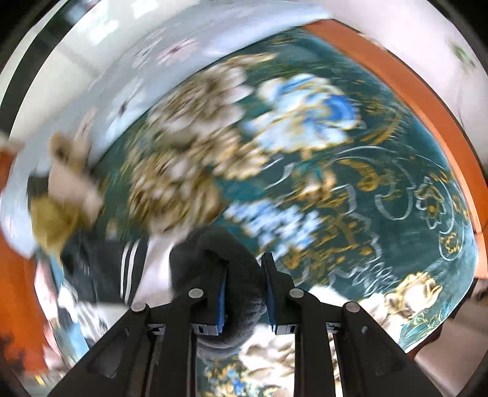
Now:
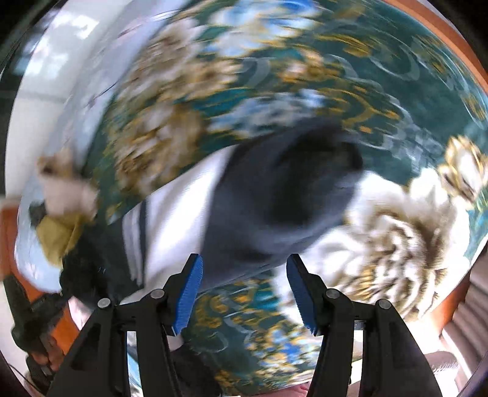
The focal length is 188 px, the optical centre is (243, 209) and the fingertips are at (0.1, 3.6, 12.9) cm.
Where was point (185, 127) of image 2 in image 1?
[205, 198]
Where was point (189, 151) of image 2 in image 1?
[203, 221]
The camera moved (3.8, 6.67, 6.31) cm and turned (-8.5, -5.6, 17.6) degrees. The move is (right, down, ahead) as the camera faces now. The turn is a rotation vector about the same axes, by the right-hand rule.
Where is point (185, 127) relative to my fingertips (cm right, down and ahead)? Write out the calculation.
In image 1: (205, 198)
Lens distortion: too large to triangulate
Depth by eye ≈ 23.3 cm
Right of the camera ≈ -8.0 cm
Down from the camera ≈ -11.3 cm
From the fingertips = (right, down, depth) − fingertips = (-8.0, -11.3, 23.3) − (0.1, 3.6, 12.9) = (-8.1, -14.9, 10.4) cm
If I closed now, would that point be between the fingertips? no
